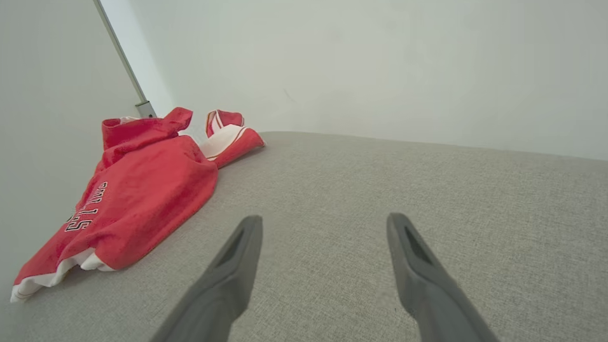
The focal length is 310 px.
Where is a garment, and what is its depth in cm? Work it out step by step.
Location: (152, 182)
Edges: (13, 301), (180, 136)
Size in pixels = √((180 - 13)² + (301 - 136)²) = 235 px
Physical size ≈ 25.1 cm
Distance from the camera = focal length × physical size / size in pixels = 310 × 25.1 / 235 = 33.1 cm
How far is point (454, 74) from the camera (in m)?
0.522
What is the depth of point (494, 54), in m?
0.472
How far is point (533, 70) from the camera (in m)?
0.455
